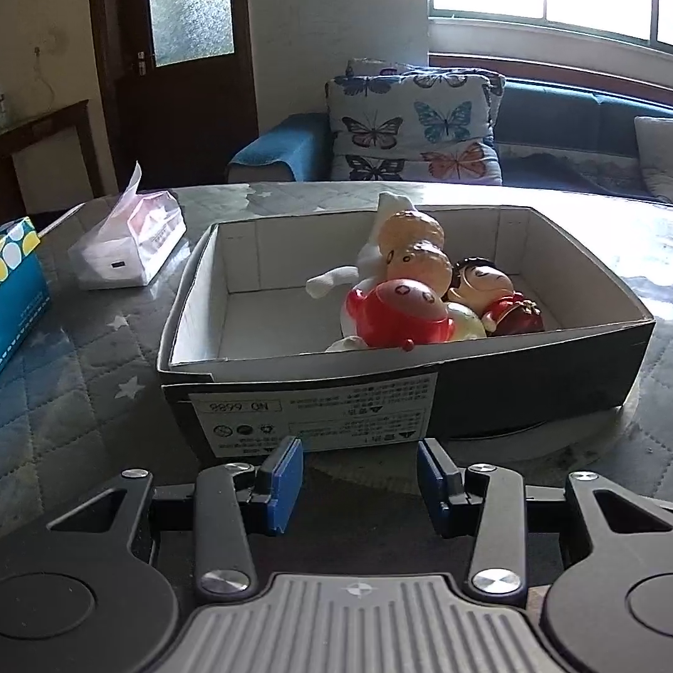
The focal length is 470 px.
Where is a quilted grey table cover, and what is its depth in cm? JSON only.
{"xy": [77, 408], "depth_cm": 28.6}
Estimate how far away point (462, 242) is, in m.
0.393
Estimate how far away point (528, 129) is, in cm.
167.5
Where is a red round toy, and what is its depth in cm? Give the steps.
Position in the image: (405, 315)
Opposite edges: (355, 325), (444, 305)
Apparent size = √((444 - 355)² + (325 - 305)²) = 91 px
True size ≈ 4.6 cm
Distance from the camera = focal length × true size / apparent size = 470 × 4.6 / 91 = 23.8 cm
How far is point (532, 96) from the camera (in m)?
1.611
